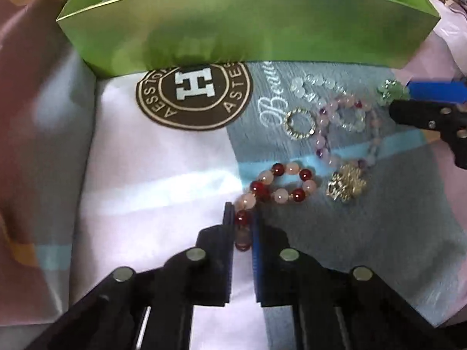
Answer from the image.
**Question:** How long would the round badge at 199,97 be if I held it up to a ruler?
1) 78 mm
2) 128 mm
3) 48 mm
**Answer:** 1

